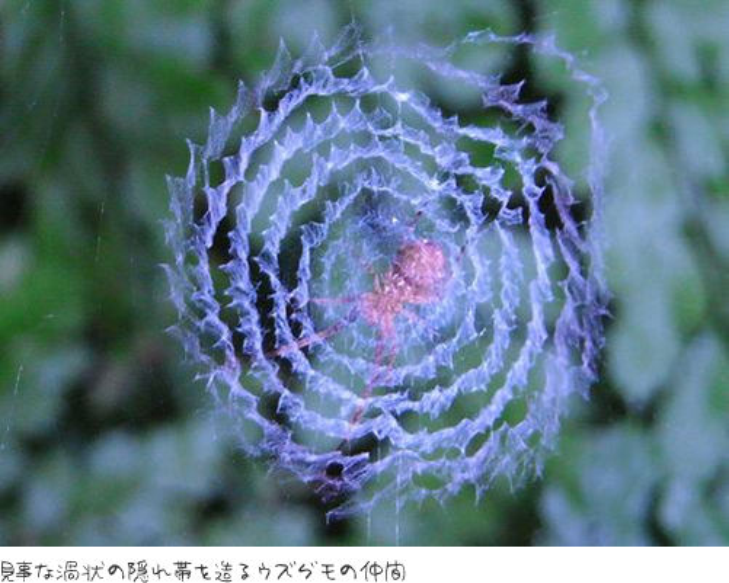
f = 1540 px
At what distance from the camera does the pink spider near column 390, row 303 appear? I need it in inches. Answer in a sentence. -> Measured from the camera, the pink spider near column 390, row 303 is 6 inches away.
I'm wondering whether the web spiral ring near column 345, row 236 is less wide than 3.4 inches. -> Yes.
